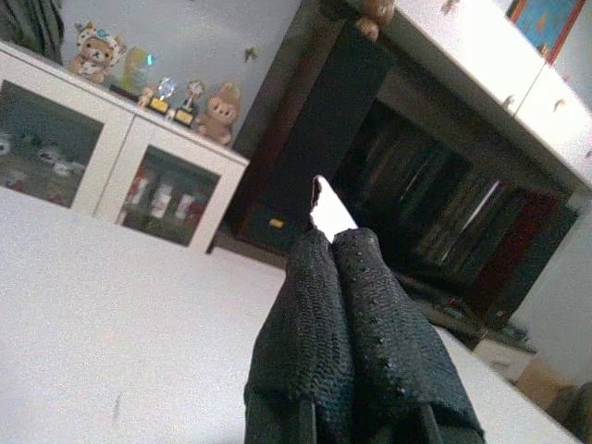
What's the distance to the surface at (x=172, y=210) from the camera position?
Approx. 1138 millimetres.
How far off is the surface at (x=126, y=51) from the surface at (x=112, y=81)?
Approx. 101 millimetres.
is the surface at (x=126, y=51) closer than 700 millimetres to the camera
No.
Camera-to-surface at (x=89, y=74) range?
Approx. 1082 millimetres.
